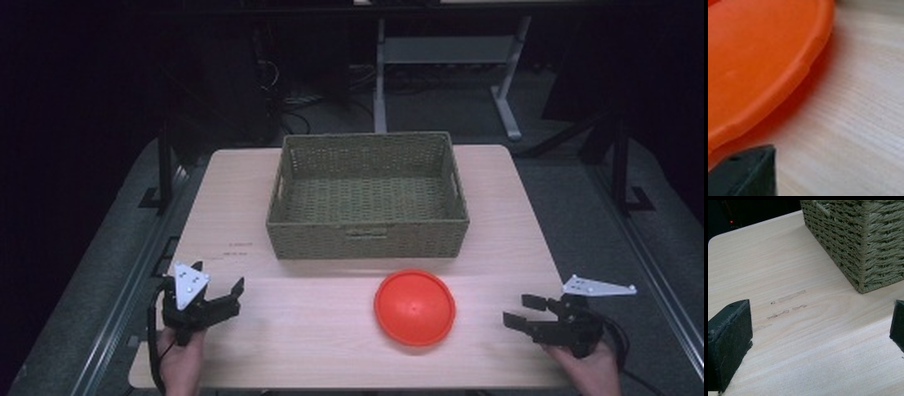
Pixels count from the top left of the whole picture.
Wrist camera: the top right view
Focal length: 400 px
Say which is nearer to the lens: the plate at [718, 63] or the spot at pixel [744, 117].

the spot at pixel [744, 117]

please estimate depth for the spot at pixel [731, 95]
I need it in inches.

9.2 in

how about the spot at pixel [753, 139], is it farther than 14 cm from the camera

yes

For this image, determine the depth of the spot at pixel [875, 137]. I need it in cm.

16.8 cm

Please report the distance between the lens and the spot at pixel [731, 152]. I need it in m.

0.207 m

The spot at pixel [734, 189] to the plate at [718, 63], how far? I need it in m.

0.190 m

